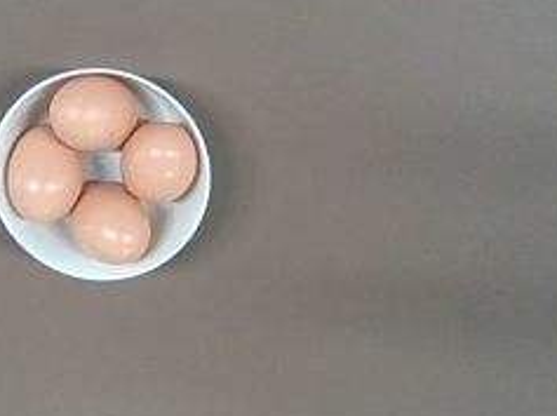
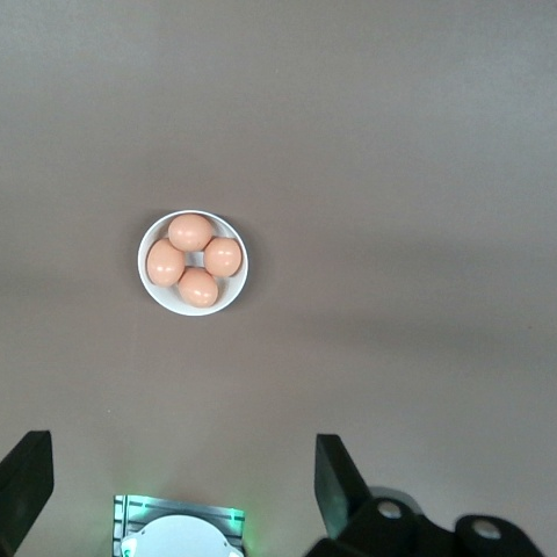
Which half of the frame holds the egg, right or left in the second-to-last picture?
Left.
